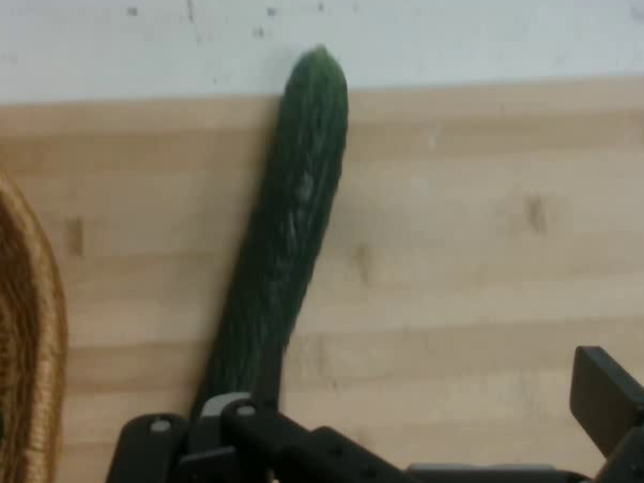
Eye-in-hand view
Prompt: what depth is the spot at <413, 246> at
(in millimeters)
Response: 353 mm or so.

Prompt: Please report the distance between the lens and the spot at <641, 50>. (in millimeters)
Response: Approximately 384 mm.

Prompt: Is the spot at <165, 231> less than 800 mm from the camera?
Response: Yes.

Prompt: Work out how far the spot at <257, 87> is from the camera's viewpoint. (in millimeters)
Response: About 371 mm.

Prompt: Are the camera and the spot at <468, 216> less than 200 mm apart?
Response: No.

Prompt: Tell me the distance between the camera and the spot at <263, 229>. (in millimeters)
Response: It's about 320 mm away.

